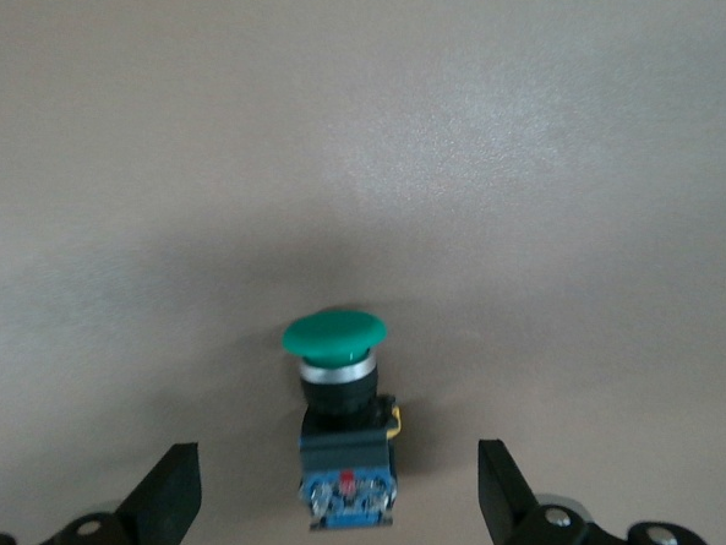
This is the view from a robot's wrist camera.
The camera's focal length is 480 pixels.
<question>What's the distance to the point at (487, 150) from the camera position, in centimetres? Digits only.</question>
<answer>18</answer>
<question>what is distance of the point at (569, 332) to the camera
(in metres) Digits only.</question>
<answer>0.19</answer>
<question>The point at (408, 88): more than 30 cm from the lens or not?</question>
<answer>no</answer>
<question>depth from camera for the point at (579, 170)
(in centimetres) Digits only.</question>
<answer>18</answer>
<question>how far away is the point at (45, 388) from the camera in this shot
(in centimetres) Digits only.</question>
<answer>20</answer>
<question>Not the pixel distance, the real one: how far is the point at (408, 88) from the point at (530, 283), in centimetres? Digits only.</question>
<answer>9</answer>
